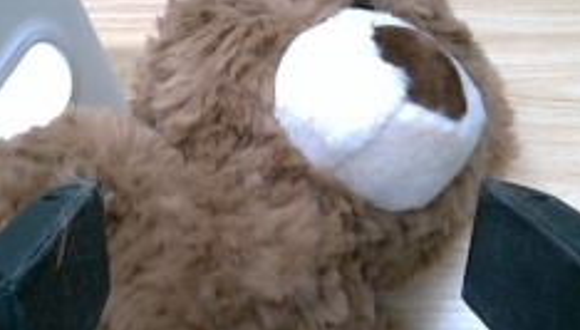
**Question:** Is the point at (219, 291) nearer than 9 cm to the camera or not?
1. Yes 2. No
**Answer:** 2. No

**Question:** Next, the distance between the point at (546, 105) and the point at (28, 254).
1. 18.2 cm 2. 26.0 cm
**Answer:** 2. 26.0 cm

**Question:** What distance separates the point at (385, 28) from the point at (353, 11)?
**Answer:** 1.2 cm

**Question:** What is the true 3D distance from the point at (420, 172) to the point at (219, 291)?
1. 12.6 cm 2. 24.2 cm 3. 3.4 cm 4. 6.5 cm
**Answer:** 4. 6.5 cm

**Question:** At what distance from the camera does the point at (28, 254) appear?
1. 19.3 cm 2. 13.7 cm 3. 6.9 cm 4. 9.7 cm
**Answer:** 3. 6.9 cm

**Question:** Please report the distance between the lens and the point at (546, 105).
1. 39.5 cm 2. 27.2 cm
**Answer:** 2. 27.2 cm

